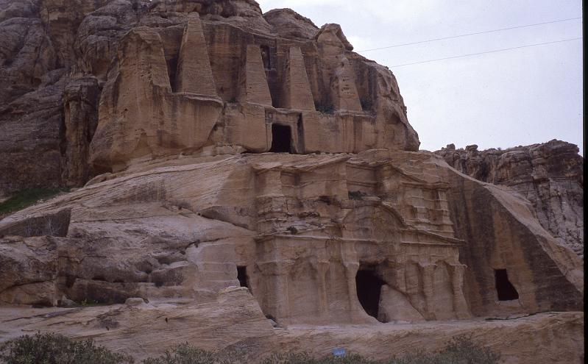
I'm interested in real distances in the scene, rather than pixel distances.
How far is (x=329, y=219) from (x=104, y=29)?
20235mm

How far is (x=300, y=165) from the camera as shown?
28594mm

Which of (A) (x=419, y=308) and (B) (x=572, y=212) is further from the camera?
(B) (x=572, y=212)

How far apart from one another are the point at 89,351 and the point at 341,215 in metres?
14.5

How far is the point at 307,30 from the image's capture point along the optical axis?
43.0m

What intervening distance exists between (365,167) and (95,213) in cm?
1275

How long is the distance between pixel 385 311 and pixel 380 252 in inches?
101

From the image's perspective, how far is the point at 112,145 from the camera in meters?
32.5

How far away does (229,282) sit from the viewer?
78.8 ft

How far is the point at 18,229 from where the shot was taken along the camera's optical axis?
25844 millimetres

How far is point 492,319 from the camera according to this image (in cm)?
2919

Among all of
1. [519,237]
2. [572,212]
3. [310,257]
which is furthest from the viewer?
[572,212]

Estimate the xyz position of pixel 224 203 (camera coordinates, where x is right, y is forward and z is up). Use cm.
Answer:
(-278, 2672, -85)

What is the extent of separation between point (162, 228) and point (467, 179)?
57.8ft

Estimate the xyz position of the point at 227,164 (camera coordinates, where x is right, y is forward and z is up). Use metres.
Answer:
(-2.78, 27.88, 0.73)

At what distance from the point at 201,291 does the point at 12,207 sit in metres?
16.3

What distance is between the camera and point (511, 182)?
55812mm

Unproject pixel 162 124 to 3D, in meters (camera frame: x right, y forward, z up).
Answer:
(-6.28, 31.98, 2.73)

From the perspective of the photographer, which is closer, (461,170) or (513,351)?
(513,351)

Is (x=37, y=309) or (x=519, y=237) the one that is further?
(x=519, y=237)

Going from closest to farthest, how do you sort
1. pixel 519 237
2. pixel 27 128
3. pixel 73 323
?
pixel 73 323, pixel 519 237, pixel 27 128

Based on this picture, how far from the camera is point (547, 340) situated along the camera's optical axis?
27.5 meters

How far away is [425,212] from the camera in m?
32.0
